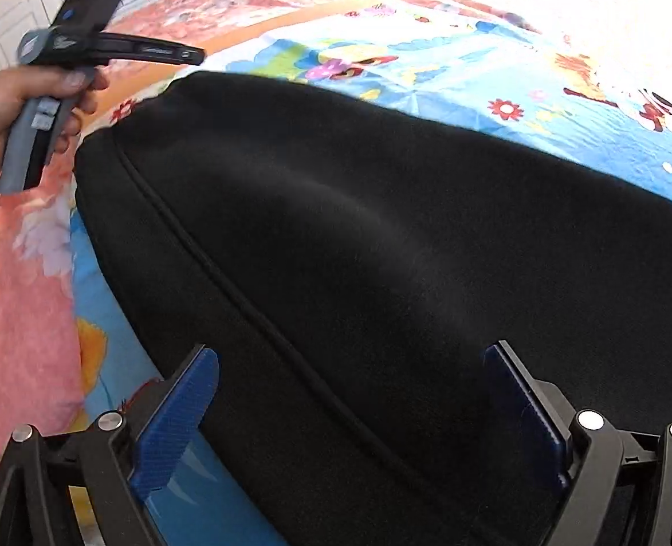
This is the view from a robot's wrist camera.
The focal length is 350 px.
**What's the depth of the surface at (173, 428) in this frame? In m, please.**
0.080m

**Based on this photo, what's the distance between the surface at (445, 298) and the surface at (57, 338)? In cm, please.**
23.7cm

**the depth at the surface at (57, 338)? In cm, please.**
17.9cm

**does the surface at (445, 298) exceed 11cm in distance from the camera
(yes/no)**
yes

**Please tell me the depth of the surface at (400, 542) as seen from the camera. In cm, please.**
9.7cm

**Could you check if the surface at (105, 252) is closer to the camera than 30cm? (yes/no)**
yes

